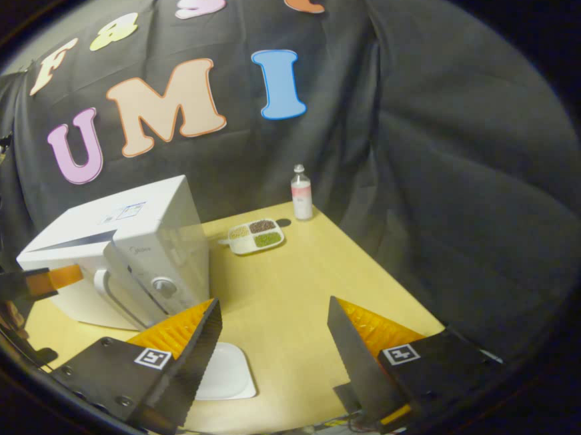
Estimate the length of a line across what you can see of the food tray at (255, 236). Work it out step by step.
Physical size ≈ 16.9 cm
Edge pixels: (224, 244), (280, 230)
Size in pixels = √((280 - 224)² + (244 - 230)²) = 58 px
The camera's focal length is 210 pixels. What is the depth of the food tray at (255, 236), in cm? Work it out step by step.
Depth = focal length · physical size / size in pixels = 210 · 16.9 / 58 = 61.2 cm
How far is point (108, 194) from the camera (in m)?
0.60
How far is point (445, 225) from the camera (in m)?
0.55
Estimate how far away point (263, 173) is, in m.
0.72
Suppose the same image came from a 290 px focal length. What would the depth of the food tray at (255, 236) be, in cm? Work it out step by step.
Depth = focal length · physical size / size in pixels = 290 · 16.9 / 58 = 84.5 cm
